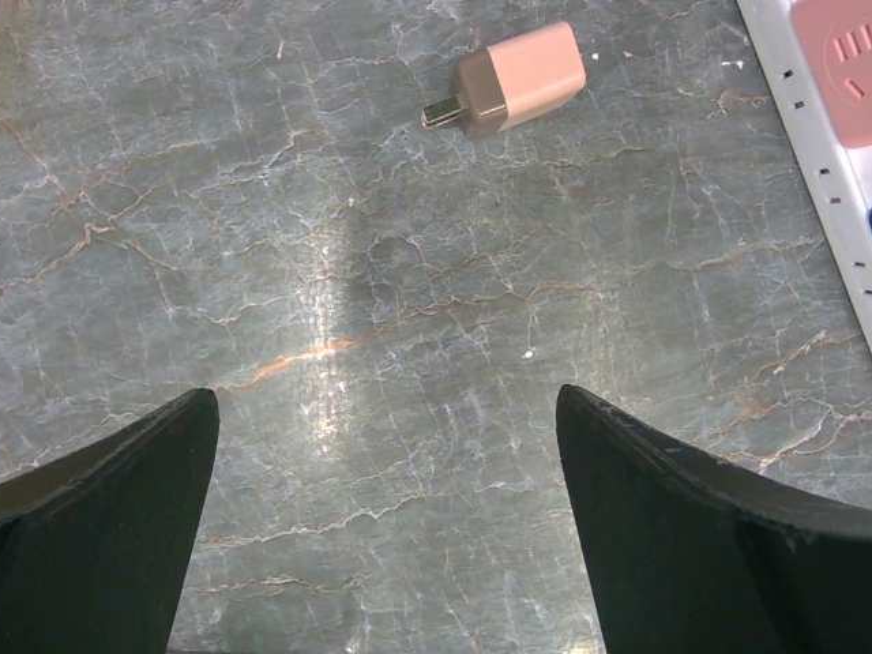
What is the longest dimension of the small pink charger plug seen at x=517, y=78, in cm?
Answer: That's around 6.1 cm.
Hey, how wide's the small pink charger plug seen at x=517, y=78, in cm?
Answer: About 3.0 cm, judging by the image.
